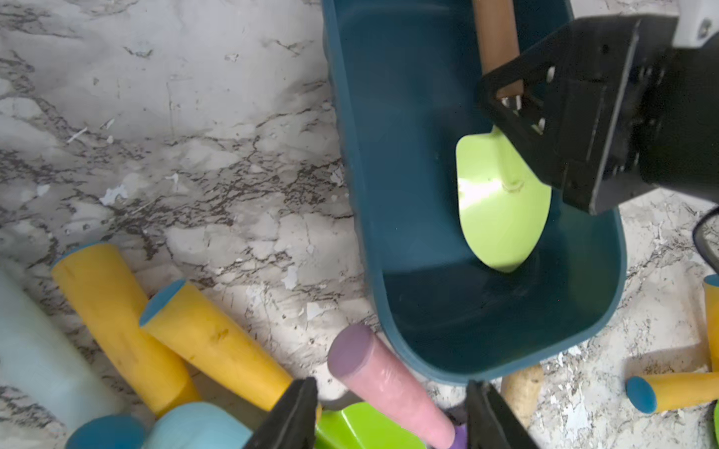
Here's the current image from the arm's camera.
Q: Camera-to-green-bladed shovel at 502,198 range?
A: 21.4 cm or so.
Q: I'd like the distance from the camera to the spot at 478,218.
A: Close to 21.9 cm.
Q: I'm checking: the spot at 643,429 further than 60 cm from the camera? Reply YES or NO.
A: NO
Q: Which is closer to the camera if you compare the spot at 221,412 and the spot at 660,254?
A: It looks like the spot at 221,412 is nearer.
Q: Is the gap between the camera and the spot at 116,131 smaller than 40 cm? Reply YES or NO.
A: YES
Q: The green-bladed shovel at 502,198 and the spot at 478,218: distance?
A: approx 2.0 cm
